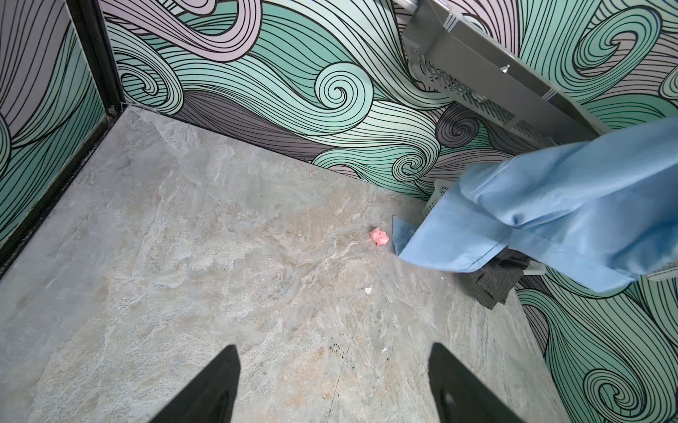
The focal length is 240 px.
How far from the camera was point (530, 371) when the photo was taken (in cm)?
62.1

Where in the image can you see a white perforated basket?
(434, 200)

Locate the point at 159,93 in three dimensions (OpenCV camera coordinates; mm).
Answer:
(-383, -254, 519)

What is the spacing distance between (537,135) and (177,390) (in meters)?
0.689

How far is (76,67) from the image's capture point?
421mm

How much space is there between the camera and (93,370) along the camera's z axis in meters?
0.300

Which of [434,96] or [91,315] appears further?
[434,96]

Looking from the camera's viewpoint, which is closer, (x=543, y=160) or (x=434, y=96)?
(x=543, y=160)

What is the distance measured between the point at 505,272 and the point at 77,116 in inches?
37.95

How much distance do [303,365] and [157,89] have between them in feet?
1.983

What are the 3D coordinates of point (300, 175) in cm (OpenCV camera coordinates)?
(-8.6, -10.0, 61.2)

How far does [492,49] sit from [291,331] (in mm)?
591

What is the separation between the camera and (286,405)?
366 millimetres

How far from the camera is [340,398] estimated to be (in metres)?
0.403

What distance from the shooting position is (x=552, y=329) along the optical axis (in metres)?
0.720

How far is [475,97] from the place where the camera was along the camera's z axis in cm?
36.2

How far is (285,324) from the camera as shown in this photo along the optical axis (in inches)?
16.63

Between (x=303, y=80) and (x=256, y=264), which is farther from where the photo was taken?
(x=303, y=80)
